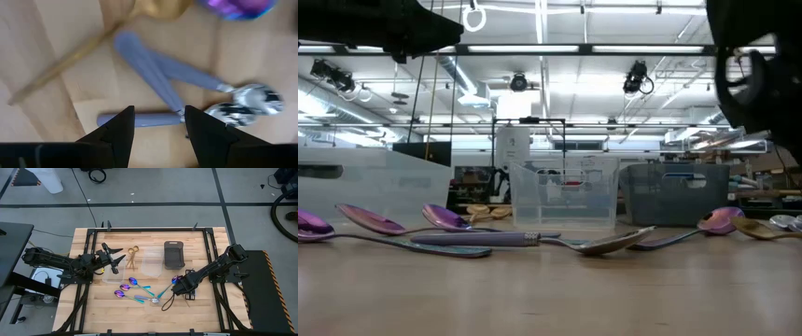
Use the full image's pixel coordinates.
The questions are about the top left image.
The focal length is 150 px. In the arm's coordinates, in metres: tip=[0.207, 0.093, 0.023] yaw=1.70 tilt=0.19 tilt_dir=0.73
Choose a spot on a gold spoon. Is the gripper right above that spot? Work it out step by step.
Gold spoon: at (93, 39)
Spot straight below the gripper: (155, 89)
Error right in the picture ≈ -0.048 m
Error up in the picture ≈ 0.045 m
Picture right, in the arm's axes = (cos(yaw), sin(yaw)) = (cos(1.70), sin(1.70)) = (-0.129, 0.992)
Picture up, in the arm's axes = (-sin(yaw), cos(yaw)) = (-0.992, -0.129)
Move = error right × picture right + error up × picture up = -0.048 × (-0.129, 0.992) + 0.045 × (-0.992, -0.129) = (-0.038, -0.053) m
Target = tip + move = (0.207, 0.093) + (-0.038, -0.053) = (0.169, 0.040) m
Distance to move = √((-0.038)² + (-0.053)²) = 0.065 m
Lined up (within 0.02 m)? 0.065 ≥ 0.02, so no
